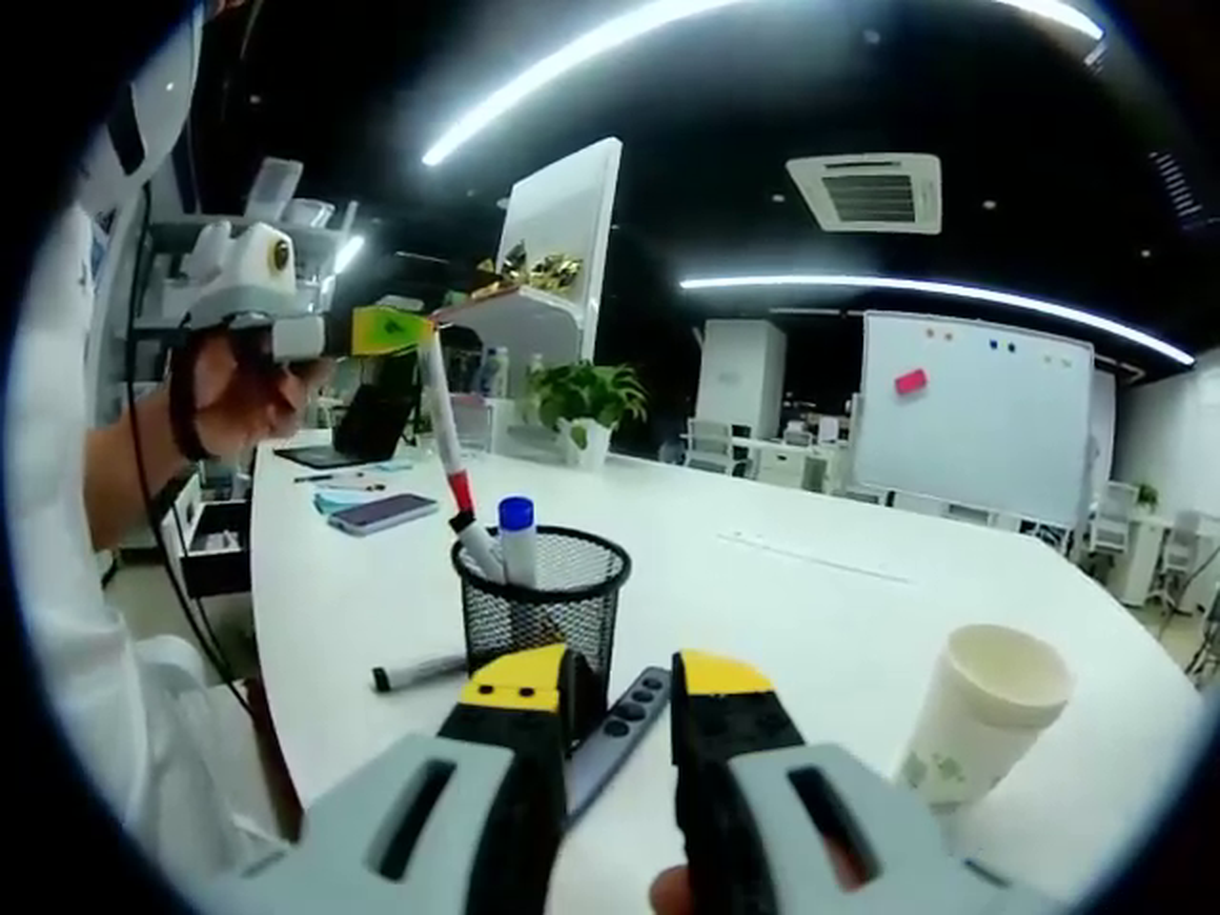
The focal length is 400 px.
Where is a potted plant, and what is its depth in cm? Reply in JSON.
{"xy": [586, 399], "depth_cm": 105.3}
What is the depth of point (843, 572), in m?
0.457
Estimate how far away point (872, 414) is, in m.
1.152
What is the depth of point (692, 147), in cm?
204.4
